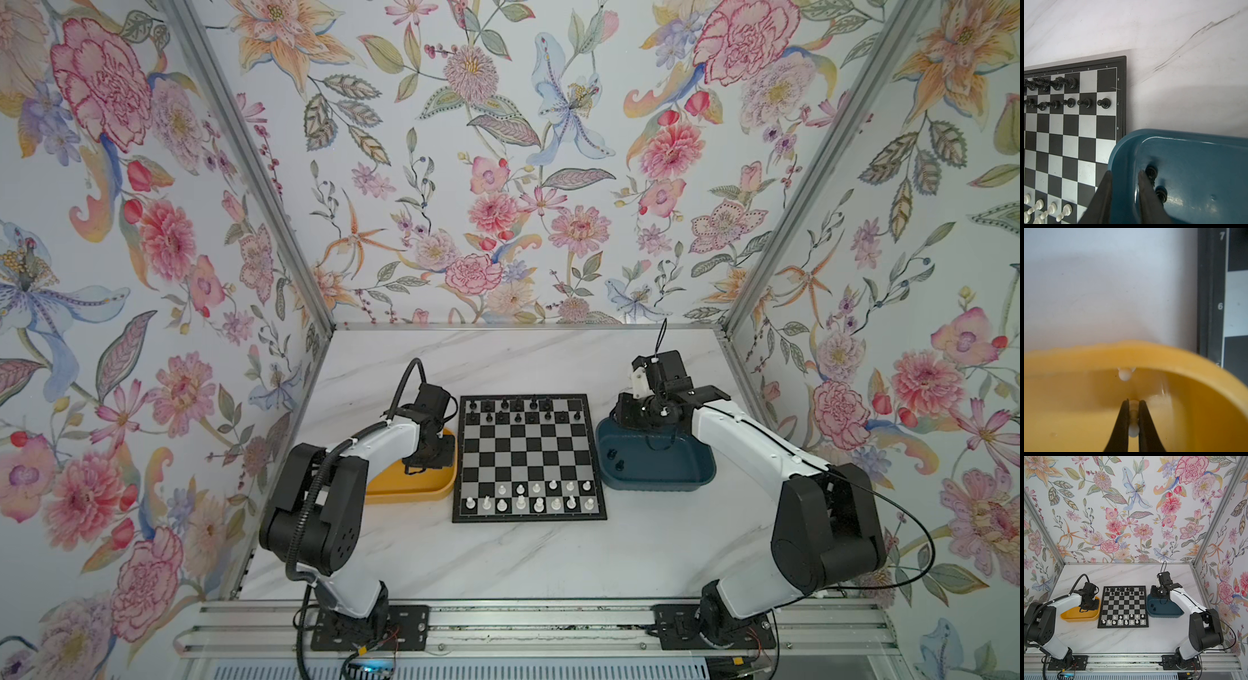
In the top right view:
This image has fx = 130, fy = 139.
The dark blue tray @ (1221, 174) lies ahead of the gripper tips, along the gripper axis, by 0.04 m.
The arm's lateral step to align the jaws with the dark blue tray @ (1221, 174) is 0.12 m right.
